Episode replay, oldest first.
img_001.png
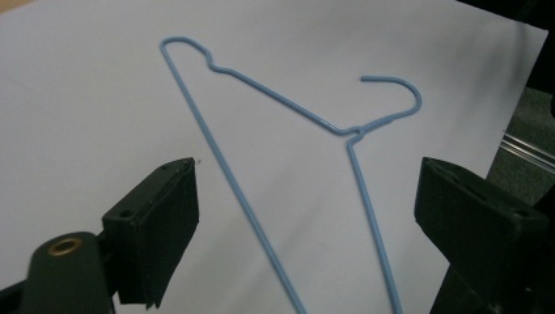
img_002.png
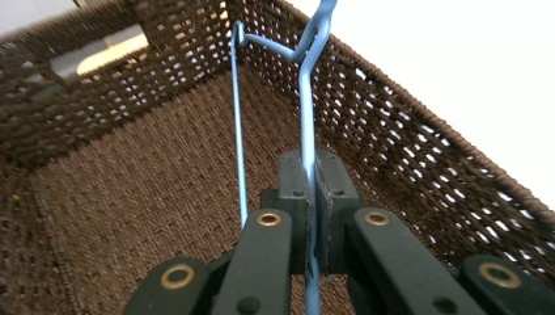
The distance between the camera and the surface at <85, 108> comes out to twenty-eight centimetres.
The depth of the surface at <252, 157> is twenty-eight centimetres.
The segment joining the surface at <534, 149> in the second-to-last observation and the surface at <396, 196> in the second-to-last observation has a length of one hundred thirteen centimetres.
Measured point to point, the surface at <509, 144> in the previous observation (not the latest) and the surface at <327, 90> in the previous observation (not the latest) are one hundred seven centimetres apart.
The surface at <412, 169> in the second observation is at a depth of twenty-one centimetres.
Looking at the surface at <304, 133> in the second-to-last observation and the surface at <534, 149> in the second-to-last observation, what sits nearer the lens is the surface at <304, 133> in the second-to-last observation.
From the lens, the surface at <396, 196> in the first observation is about twenty-one centimetres away.
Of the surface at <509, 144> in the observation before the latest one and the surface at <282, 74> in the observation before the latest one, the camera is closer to the surface at <282, 74> in the observation before the latest one.
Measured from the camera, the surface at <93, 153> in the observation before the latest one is twenty-two centimetres away.
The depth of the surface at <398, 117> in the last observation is nineteen centimetres.
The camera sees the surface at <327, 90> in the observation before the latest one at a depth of twenty-seven centimetres.
